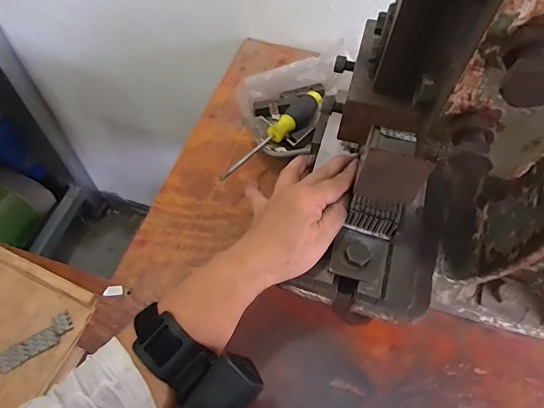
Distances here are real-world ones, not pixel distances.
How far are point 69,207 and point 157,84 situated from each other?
1.525 ft

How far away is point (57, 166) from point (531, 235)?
114.6 cm

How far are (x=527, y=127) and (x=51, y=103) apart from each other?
1036 millimetres

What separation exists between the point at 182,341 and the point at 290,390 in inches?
5.73

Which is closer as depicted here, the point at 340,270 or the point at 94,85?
the point at 340,270

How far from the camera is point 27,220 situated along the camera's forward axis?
1.085 metres

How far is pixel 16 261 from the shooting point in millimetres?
443

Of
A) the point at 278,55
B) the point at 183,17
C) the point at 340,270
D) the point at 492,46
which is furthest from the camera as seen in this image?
the point at 183,17

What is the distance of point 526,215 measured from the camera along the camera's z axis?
1.019 ft

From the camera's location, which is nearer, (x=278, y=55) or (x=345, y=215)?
(x=345, y=215)

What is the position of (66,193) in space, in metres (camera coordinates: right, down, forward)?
(-0.604, -0.031, 1.143)

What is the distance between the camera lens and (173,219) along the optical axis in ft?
1.523

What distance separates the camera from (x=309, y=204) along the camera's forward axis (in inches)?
12.46

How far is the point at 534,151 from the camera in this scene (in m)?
0.195

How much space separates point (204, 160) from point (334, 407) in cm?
31.2

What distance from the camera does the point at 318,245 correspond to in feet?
1.037

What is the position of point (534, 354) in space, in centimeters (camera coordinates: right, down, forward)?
(25.0, 14.4, 40.8)

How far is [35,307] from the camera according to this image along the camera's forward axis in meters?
0.441

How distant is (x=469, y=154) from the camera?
17.7 centimetres

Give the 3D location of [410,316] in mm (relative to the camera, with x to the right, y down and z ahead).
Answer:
(113, 93, 343)

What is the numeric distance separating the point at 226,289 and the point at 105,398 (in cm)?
10.9

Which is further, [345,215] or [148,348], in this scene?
[345,215]

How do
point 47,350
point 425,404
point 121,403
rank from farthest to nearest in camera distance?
point 47,350
point 425,404
point 121,403
